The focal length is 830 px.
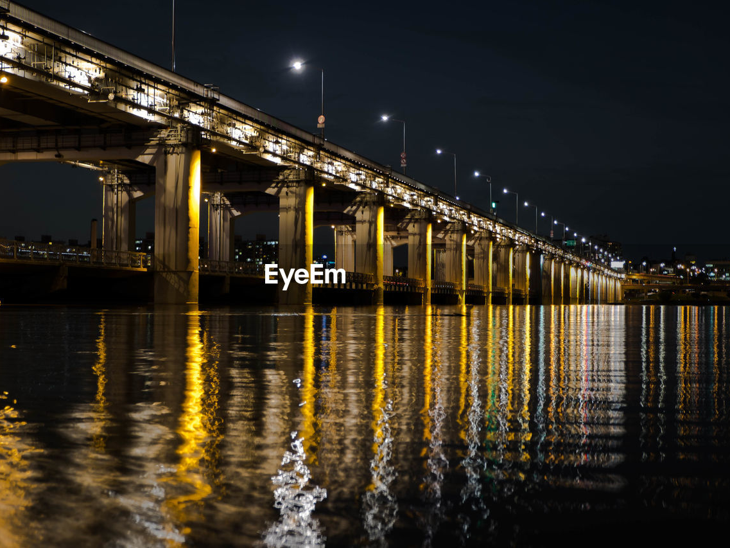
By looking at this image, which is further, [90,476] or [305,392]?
[305,392]

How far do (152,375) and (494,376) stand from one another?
346 cm

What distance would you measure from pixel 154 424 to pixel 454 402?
7.72 ft

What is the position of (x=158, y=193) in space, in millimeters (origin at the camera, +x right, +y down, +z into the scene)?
(-11152, -4330, 44673)

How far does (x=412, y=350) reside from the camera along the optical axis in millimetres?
12286

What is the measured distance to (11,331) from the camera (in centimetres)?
1552

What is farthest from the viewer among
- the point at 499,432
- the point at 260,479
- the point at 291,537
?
the point at 499,432

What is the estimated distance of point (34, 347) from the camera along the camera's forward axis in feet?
37.7

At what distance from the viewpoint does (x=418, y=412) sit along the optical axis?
5866mm

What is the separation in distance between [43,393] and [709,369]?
736cm

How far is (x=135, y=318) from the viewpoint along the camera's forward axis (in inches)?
915

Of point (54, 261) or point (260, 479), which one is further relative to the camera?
point (54, 261)

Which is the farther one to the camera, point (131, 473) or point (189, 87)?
point (189, 87)

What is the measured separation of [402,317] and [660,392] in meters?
22.7

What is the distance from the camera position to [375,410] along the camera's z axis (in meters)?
5.93

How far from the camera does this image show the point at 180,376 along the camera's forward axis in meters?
8.15

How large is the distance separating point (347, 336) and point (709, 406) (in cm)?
994

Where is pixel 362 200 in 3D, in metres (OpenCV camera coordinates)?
(-0.23, -6.48, 73.25)

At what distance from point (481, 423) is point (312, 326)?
1538cm

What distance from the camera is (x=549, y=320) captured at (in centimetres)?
2904

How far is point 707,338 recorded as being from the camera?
17516mm

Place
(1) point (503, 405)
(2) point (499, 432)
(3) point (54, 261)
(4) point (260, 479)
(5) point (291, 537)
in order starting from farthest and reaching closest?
(3) point (54, 261)
(1) point (503, 405)
(2) point (499, 432)
(4) point (260, 479)
(5) point (291, 537)

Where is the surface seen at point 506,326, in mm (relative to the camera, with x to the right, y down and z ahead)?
(3805, 1418, 22265)
